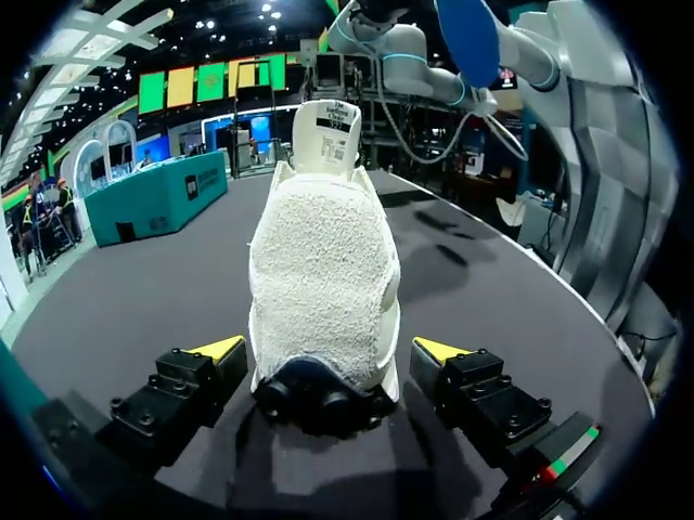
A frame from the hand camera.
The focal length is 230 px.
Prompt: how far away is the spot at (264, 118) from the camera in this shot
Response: 407.4 centimetres.

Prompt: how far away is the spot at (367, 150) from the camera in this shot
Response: 226.6 centimetres.

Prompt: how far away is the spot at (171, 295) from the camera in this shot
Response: 21.0 centimetres.

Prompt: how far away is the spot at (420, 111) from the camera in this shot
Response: 205.6 centimetres.

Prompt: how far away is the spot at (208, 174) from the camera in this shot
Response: 51.6 centimetres.

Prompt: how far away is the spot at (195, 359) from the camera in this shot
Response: 6.5 centimetres.

